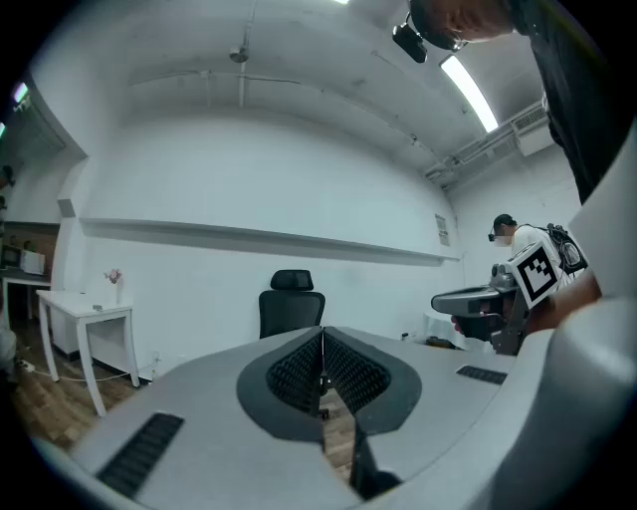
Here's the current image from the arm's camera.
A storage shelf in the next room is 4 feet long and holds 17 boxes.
Which is closer to the camera if you compare the spot at pixel (384, 291) and the spot at pixel (217, 144)? -> The spot at pixel (217, 144).
What's the camera's distance to the spot at pixel (362, 248) in centimetres? Round it. Spell it out. -> One hundred fifty-seven centimetres.
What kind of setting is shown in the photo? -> An indoor room or workspace
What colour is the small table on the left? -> The small table is white.
What distance separates the chair @ (291, 306) from the camera in centimetres? Round it. Spell it out. -> One hundred seven centimetres.
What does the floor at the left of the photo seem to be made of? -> The floor seems to be made of wood or a wood-look material.
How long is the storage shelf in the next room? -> The storage shelf is 4 feet long.
What's the straight distance from the chair @ (291, 306) over to the spot at pixel (269, 180) in centimetres? Round it. Spell it out. -> One hundred five centimetres.
